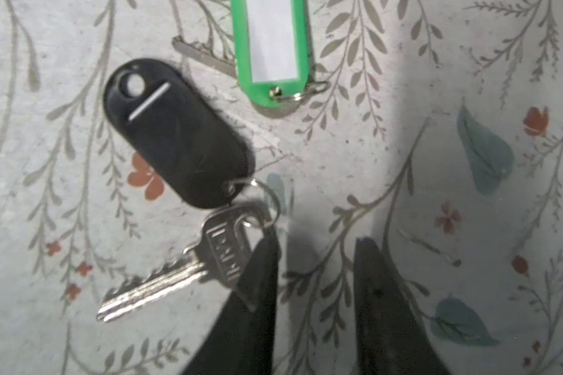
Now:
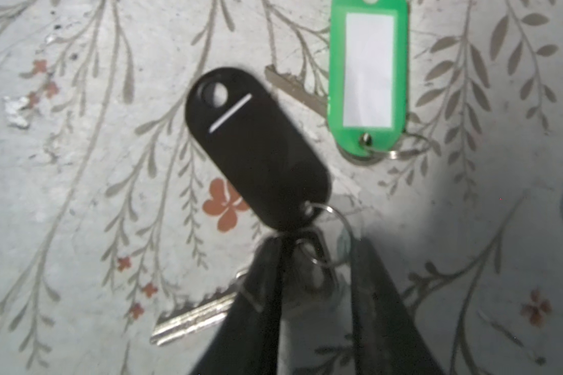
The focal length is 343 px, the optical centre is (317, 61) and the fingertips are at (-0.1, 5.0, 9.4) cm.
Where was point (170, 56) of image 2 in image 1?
[74, 39]
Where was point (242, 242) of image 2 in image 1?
[171, 207]
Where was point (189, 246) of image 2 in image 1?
[119, 219]
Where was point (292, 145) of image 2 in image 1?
[210, 127]
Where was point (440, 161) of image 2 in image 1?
[348, 103]
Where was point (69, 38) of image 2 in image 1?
out of view
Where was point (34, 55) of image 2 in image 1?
out of view
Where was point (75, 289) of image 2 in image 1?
[4, 282]
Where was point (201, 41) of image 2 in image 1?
[104, 22]
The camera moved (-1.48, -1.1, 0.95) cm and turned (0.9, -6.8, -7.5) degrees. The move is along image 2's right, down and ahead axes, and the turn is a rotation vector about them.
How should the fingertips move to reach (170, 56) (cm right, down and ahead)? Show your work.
Match in image 1: (74, 39)
Lens distortion: small
Without the rotation = (74, 39) rotated by (-0.9, 6.8, 7.5) degrees = (135, 19)
Shift in y = 19 - 56 = -37 px
Pixels from centre = 19 - 61 = -42 px
Depth = (focal length * move down - pixels from centre * move ahead) / shift = (343 * (-1.1) - (-42) * 0.95) / (-37) = (-377.3 - (-39.9)) / (-37) = -337.4 / (-37) = 9.1 cm
Right of the camera = (x - centre x) * depth / focal length = (170 - 317) * 9.1 / 343 = -3.9 cm
Down from the camera = (y - centre y) * depth / focal length = (56 - 61) * 9.1 / 343 = -0.1 cm
Offset = (right, down, depth) - fingertips = (-3.9, -0.1, 9.1) - (-0.1, 5.0, 9.4) = (-3.8, -5.1, -0.3) cm
Between the fingers? no
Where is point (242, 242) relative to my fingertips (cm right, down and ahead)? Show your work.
Match in image 1: (171, 207)
Lens distortion: small
Without the rotation = (171, 207) rotated by (-0.9, 6.8, 7.5) degrees = (199, 190)
Shift in y = 190 - 242 = -52 px
Pixels from centre = 190 - 61 = 129 px
Depth = (focal length * move down - pixels from centre * move ahead) / shift = (343 * (-1.1) - 129 * 0.95) / (-52) = (-377.3 - 122.55) / (-52) = -499.85 / (-52) = 9.6 cm
Right of the camera: about -2.1 cm
Down from the camera: about 4.7 cm
Offset = (right, down, depth) - fingertips = (-2.1, 4.7, 9.6) - (-0.1, 5.0, 9.4) = (-2.0, -0.3, 0.2) cm
Between the fingers? maybe
